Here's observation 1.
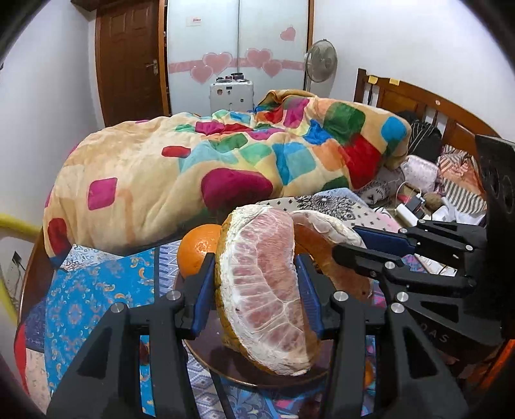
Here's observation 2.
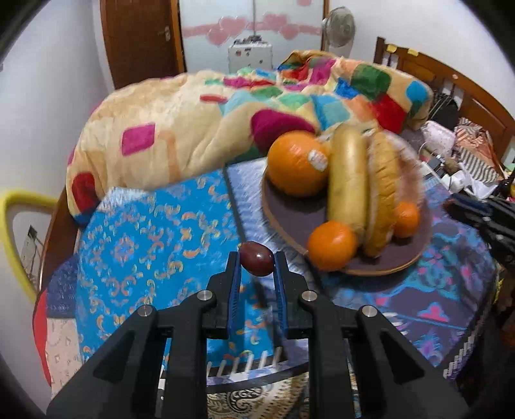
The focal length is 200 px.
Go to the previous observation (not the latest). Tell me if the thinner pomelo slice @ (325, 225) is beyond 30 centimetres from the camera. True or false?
false

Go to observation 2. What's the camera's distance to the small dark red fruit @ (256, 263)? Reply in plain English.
Around 12 centimetres.

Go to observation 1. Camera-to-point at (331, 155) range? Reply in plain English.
The camera is 52 centimetres from the point at (331, 155).

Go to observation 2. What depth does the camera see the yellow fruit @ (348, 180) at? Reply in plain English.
Estimated at 14 centimetres.

